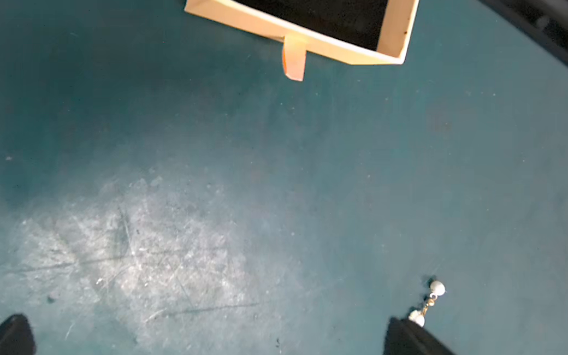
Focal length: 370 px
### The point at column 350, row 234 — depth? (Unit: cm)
21.3 centimetres

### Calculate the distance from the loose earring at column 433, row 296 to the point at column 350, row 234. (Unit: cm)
8.4 centimetres

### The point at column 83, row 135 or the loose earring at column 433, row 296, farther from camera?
The loose earring at column 433, row 296

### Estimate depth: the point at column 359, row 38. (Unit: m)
0.159 metres

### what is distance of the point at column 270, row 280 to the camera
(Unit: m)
0.192 metres

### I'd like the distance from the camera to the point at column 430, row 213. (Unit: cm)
24.3 centimetres

